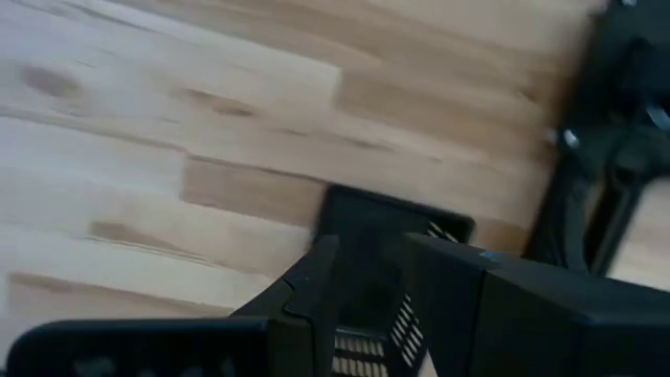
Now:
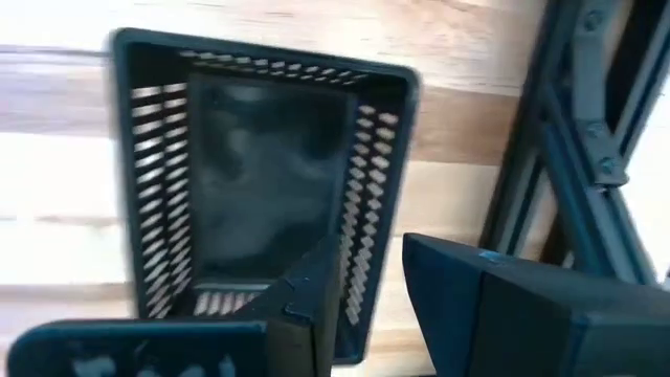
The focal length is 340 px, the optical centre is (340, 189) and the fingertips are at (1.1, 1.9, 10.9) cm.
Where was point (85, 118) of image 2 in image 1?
[286, 212]
